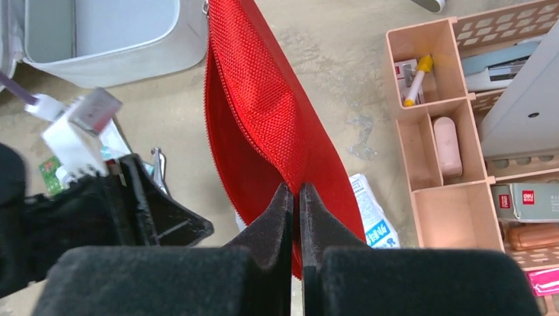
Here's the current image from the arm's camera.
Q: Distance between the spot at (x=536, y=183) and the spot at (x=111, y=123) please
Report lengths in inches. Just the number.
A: 20.4
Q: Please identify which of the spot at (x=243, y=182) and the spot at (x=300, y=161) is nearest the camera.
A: spot at (x=300, y=161)
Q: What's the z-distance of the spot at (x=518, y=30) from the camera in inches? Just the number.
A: 13.8
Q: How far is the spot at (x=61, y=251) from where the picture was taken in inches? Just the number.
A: 9.9
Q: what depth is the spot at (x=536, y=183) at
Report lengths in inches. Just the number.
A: 11.1
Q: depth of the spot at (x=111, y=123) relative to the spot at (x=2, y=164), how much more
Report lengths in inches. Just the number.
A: 11.4
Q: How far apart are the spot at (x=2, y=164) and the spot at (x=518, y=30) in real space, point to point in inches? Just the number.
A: 18.7
